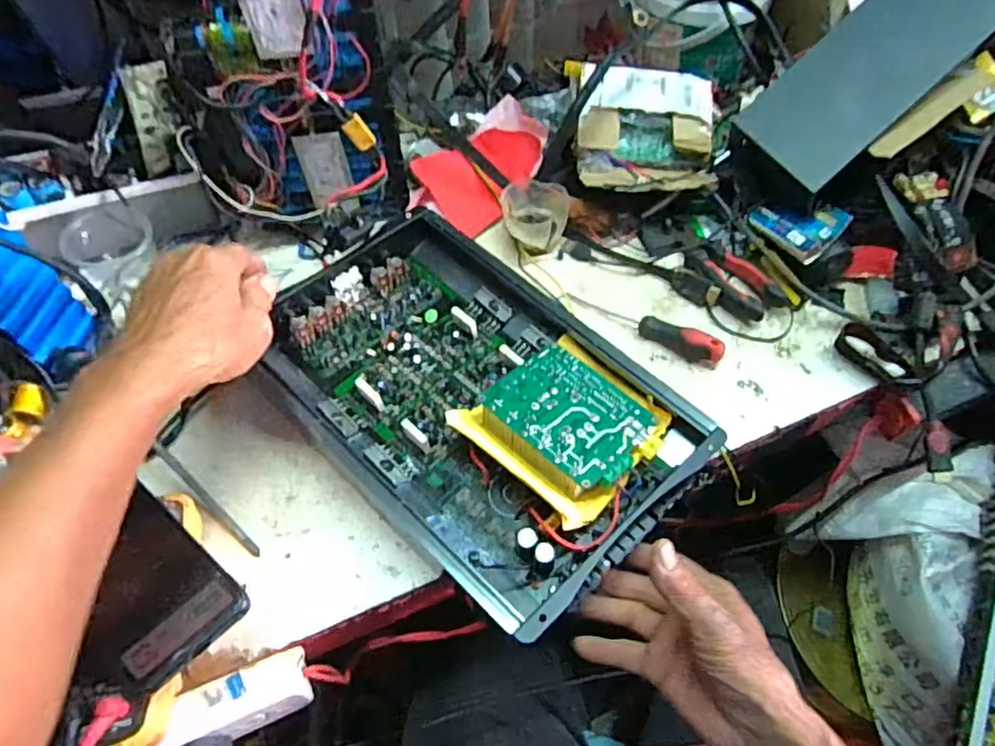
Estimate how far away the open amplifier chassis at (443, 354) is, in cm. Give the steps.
Opposite edges: (327, 266), (630, 552)
Real span ≈ 33.0 cm
Span in pixels = sqrt((630 - 327)^2 + (552 - 266)^2) = 417 px
Focal length ≈ 630 px
Depth = focal length * real span / span in pixels = 630 * 33.0 / 417 = 49.9 cm
